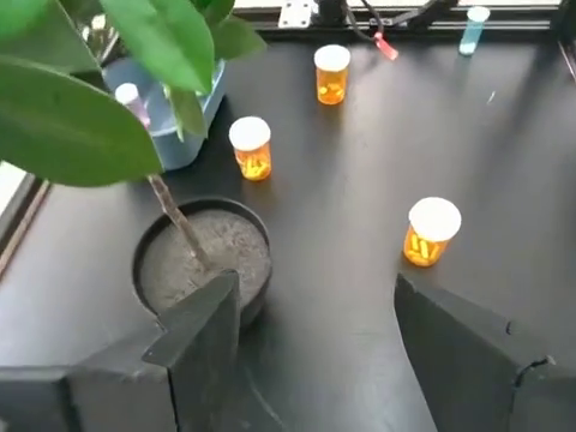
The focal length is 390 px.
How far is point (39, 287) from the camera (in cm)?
43.0
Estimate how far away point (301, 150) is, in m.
0.510
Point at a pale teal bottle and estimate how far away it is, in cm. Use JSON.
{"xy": [468, 36], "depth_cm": 57.4}
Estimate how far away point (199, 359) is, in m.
0.070
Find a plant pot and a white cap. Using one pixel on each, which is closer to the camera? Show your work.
Plant pot: at (169, 275), depth ≈ 33.5 cm
White cap: at (433, 214), depth ≈ 37.2 cm
Compare the depths: 33.5 < 37.2
Closer to the camera: plant pot
